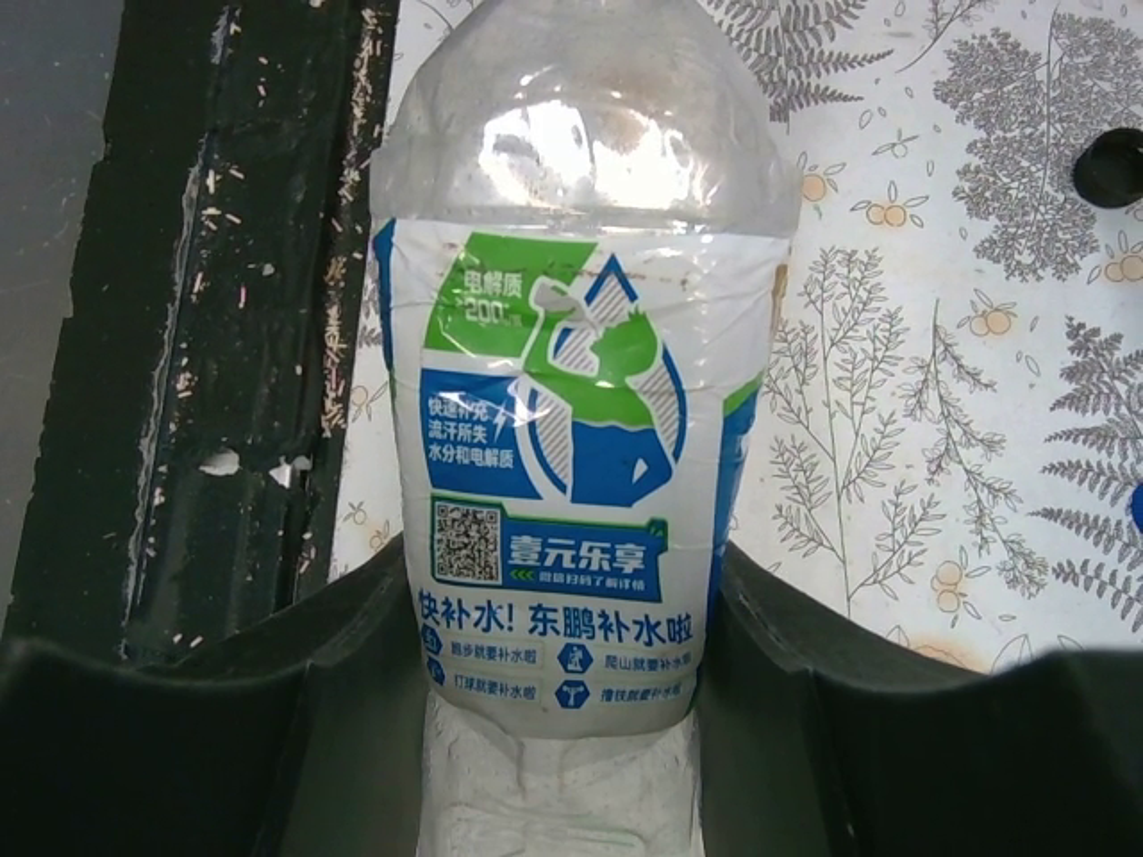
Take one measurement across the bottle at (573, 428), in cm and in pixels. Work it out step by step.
True size ≈ 4.7 cm
Opposite edges: (397, 428), (749, 428)
Size in the image = 749 − 397 = 352 px
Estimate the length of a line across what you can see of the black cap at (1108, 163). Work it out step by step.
True size ≈ 3.0 cm
Opposite edges: (1108, 133), (1108, 208)
Size in the image = 208 − 133 = 75 px
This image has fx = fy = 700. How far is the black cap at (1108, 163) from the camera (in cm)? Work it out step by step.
Depth = focal length × true size / size in the image = 700 × 3.0 / 75 = 28.0 cm
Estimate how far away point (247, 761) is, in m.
0.052
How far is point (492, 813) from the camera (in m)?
0.103
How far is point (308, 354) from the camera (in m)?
0.317
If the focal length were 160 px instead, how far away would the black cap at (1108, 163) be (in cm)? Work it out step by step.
Depth = focal length × true size / size in the image = 160 × 3.0 / 75 = 6.4 cm
